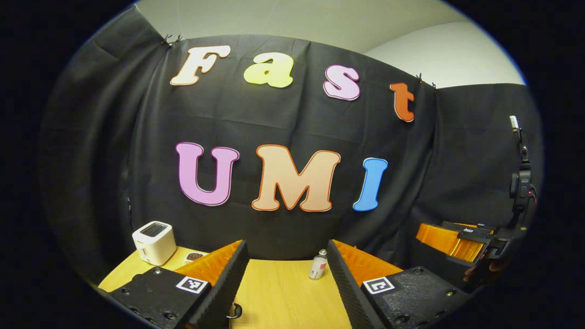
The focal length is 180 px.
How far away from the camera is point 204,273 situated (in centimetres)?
7.7

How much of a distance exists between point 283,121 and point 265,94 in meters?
0.163

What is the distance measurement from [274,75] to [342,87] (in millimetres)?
329

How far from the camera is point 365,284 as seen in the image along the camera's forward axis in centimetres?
6.4

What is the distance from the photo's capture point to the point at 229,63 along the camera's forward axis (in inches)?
25.99

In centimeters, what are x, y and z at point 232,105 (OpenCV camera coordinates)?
(-25.6, -28.3, 66.0)

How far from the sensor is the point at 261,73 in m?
0.681

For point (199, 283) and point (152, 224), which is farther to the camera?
point (152, 224)

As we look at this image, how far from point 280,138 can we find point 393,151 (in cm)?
59.2

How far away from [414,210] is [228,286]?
1.055 meters

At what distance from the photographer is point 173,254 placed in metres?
0.541

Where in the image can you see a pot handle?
(235, 311)

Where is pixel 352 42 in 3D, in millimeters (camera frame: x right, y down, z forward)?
(835, -1882, 1662)

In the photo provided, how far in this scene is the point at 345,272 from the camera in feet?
0.282

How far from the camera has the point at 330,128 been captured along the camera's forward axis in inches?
28.26

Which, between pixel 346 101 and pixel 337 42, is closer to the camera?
pixel 346 101

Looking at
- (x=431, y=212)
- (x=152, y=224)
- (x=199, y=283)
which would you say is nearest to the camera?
(x=199, y=283)

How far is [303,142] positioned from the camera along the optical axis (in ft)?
2.301
